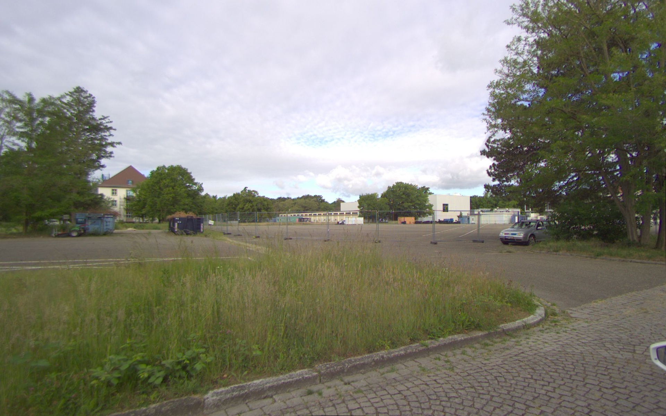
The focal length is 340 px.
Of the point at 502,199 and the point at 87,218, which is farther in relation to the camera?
the point at 87,218

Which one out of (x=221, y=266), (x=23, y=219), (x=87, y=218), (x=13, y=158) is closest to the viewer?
(x=221, y=266)

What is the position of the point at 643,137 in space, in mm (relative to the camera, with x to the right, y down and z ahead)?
(10854, -2493, 12041)

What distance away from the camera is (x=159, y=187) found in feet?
239

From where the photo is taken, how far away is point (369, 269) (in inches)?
286

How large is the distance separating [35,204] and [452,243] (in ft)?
96.1

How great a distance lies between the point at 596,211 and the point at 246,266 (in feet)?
54.3

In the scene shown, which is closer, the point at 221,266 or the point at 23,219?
the point at 221,266

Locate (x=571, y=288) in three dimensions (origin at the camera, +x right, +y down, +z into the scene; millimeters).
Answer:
(5224, 1669, 7579)

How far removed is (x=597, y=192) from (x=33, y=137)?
35.0 meters

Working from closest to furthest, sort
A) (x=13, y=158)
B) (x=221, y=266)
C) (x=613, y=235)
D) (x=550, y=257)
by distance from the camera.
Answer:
(x=221, y=266) → (x=550, y=257) → (x=613, y=235) → (x=13, y=158)

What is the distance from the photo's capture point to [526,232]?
63.6 feet

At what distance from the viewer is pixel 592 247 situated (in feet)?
46.3

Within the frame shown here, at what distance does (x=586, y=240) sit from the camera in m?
15.9

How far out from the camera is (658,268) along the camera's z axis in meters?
10.4

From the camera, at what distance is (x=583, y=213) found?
16.2 metres

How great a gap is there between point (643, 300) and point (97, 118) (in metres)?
96.2

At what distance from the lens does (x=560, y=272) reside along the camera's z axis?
30.9ft

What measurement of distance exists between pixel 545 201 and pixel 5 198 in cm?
4327

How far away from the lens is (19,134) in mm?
22710

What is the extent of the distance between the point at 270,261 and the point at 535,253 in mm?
12611

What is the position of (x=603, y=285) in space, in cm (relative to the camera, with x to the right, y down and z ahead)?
(615, 166, 784)
